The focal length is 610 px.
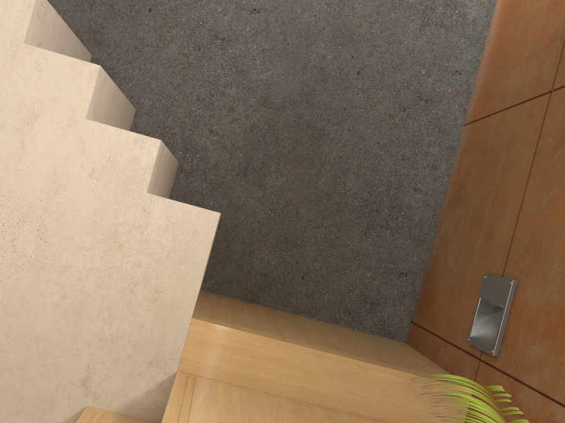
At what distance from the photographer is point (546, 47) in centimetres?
228

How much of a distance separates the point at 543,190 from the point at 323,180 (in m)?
1.09

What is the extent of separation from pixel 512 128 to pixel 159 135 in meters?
1.52

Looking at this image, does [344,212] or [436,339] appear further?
[344,212]

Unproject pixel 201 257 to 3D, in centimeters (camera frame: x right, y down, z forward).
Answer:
(-27, 15, 202)

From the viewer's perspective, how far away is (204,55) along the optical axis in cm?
283

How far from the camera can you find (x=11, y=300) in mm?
1960

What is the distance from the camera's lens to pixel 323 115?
113 inches

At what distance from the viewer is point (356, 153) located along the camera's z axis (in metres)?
2.89

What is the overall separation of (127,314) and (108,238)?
258 millimetres

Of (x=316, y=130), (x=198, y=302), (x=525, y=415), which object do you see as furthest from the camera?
(x=316, y=130)

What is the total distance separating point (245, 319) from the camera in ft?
7.53

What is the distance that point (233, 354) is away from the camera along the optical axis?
2026mm

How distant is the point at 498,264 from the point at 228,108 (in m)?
1.38

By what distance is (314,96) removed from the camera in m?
2.87

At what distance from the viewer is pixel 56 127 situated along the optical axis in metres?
1.98

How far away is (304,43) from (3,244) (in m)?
1.62

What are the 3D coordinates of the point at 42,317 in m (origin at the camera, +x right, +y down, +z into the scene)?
(-0.78, 0.34, 1.97)

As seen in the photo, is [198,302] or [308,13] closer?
[198,302]

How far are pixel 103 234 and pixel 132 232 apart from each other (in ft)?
0.30

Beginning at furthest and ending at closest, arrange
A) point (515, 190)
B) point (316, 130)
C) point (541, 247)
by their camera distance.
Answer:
1. point (316, 130)
2. point (515, 190)
3. point (541, 247)

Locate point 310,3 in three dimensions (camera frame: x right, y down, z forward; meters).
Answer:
(0.13, -0.97, 2.87)

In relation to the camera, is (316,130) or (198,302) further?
(316,130)
